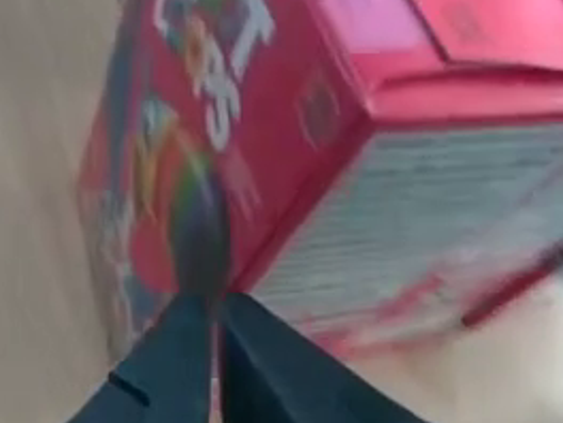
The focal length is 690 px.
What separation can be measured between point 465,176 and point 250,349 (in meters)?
0.043

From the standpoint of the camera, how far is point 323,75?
8.7 centimetres

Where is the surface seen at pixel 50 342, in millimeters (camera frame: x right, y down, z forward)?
(-58, 33, 168)

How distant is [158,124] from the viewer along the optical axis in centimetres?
13.3

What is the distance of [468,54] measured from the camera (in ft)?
0.297

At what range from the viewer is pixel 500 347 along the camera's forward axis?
0.228 m

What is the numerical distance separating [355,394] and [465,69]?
43 millimetres

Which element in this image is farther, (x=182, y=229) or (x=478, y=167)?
(x=182, y=229)

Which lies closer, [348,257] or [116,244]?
[348,257]

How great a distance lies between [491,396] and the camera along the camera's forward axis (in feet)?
0.709

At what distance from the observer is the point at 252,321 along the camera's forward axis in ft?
0.301

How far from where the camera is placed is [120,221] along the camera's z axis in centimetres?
16.0

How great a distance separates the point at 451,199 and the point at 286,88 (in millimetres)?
34

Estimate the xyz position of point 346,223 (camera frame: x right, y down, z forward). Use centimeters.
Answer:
(0.9, 0.2, 10.4)

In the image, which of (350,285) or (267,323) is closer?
(267,323)

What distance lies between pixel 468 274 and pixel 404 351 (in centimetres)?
6.0

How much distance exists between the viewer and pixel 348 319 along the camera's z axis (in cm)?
15.4

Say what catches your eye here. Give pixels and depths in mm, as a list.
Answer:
- red boxes [312, 95]: 90 mm
